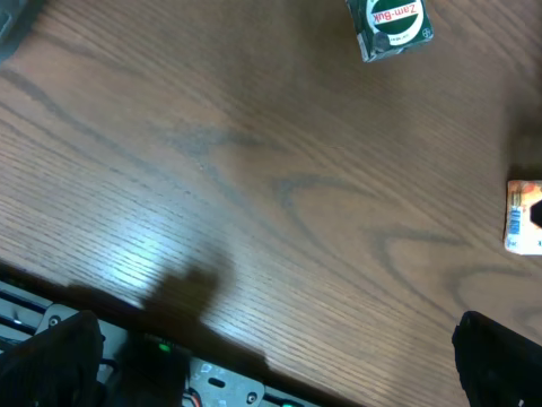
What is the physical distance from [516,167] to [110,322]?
0.43m

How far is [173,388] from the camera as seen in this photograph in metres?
0.32

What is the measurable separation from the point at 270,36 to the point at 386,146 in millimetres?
152

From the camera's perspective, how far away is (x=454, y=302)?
386 millimetres

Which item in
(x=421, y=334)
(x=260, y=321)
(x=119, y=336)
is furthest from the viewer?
(x=421, y=334)

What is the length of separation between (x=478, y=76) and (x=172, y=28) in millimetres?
303

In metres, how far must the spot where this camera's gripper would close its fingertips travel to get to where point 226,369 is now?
0.26

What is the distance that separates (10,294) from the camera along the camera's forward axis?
0.30 meters

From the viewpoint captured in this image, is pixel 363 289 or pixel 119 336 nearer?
pixel 119 336

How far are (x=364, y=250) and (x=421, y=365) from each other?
5.67 inches

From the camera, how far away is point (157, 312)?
34.2 centimetres

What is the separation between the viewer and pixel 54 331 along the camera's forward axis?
0.08 meters

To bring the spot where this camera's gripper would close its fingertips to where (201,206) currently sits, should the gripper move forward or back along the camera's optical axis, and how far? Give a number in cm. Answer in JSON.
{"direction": "forward", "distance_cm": 24.5}

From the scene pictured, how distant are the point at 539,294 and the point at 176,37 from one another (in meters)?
0.46

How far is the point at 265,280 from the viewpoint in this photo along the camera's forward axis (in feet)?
1.16

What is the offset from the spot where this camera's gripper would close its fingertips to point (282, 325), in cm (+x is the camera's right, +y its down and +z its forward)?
(1.2, 8.6, 26.5)

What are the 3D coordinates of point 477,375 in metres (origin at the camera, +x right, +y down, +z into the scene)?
(0.049, 0.041, 0.085)

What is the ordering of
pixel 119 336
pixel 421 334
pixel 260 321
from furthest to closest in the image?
pixel 421 334 > pixel 260 321 > pixel 119 336

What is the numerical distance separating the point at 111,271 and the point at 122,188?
77 millimetres

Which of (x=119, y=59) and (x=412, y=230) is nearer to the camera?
(x=119, y=59)

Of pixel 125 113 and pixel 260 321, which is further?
pixel 260 321

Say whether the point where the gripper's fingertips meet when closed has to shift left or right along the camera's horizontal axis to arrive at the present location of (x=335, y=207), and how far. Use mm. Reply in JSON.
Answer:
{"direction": "right", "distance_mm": 64}

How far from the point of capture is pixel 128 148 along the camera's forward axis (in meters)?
0.33

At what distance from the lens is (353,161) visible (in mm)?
358

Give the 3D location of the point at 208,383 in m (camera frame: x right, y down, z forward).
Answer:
(-0.056, 0.160, 0.326)

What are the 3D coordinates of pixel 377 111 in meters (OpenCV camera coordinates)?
(0.104, -0.090, 0.357)

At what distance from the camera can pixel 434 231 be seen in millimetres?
376
